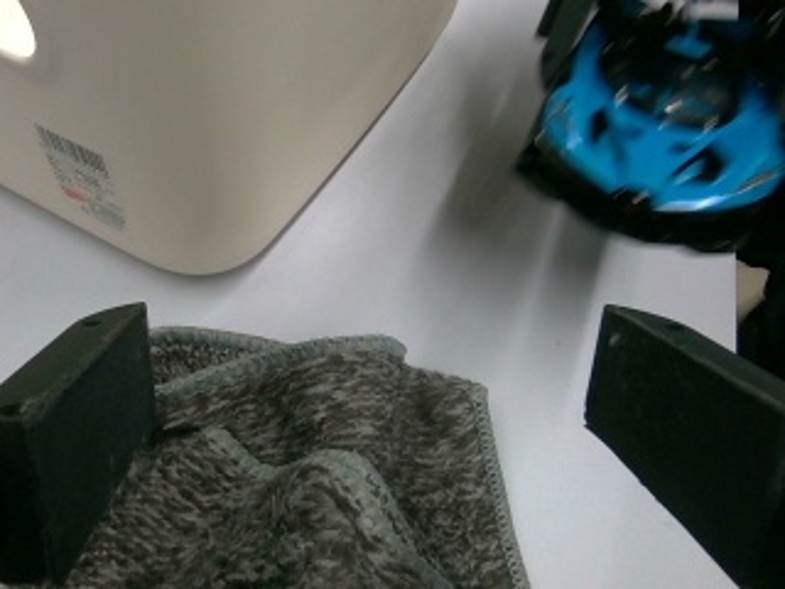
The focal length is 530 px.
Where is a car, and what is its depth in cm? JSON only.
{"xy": [658, 148], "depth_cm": 15.2}
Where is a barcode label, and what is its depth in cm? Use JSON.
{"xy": [55, 141], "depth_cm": 15.5}
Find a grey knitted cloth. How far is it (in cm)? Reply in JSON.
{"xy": [315, 482], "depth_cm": 11.9}
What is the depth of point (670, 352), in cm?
7.8
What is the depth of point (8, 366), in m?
0.181
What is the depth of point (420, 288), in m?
0.214
